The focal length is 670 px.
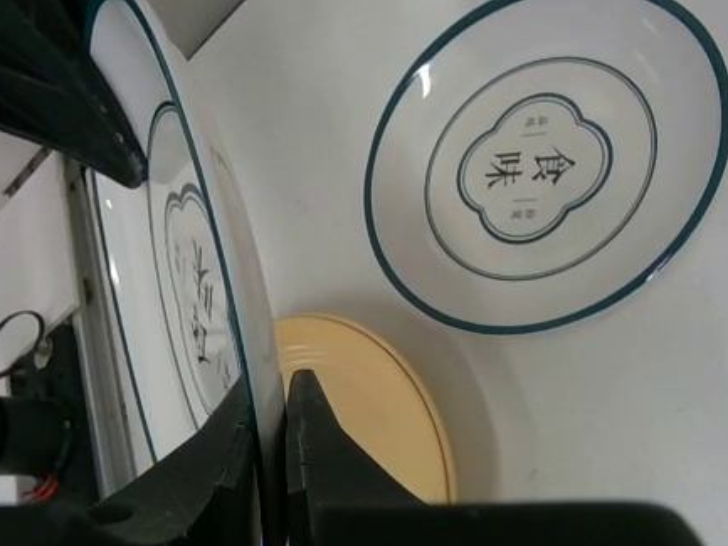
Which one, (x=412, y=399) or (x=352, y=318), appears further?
(x=352, y=318)

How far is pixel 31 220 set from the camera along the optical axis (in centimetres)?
65.5

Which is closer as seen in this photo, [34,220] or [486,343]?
[486,343]

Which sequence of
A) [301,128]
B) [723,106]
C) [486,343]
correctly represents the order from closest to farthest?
[723,106] < [486,343] < [301,128]

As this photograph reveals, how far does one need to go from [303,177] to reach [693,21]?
9.20 inches

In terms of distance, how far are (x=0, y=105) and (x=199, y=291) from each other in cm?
9.4

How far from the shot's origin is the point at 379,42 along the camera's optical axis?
433 mm

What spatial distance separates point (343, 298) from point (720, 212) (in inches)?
7.78

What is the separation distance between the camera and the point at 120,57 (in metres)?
0.192

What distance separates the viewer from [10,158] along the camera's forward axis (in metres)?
0.671

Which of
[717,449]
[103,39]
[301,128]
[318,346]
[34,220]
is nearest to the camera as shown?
[103,39]

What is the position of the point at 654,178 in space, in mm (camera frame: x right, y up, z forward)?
(128, 41, 306)

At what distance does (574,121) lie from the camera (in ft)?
1.083

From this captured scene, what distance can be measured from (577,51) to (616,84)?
2.8 cm

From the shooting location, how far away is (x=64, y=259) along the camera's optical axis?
23.41 inches

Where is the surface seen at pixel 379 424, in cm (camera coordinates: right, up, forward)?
(0.7, -8.0, 35.0)

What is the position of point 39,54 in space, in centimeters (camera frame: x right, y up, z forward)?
(-9.7, 6.5, 19.2)

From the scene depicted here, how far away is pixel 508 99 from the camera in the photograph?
1.162 feet

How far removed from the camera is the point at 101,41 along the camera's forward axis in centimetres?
19.2

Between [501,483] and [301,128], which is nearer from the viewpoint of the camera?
[501,483]

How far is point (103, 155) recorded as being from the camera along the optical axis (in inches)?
8.25

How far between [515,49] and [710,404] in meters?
0.197

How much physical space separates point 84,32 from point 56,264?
46.3 cm
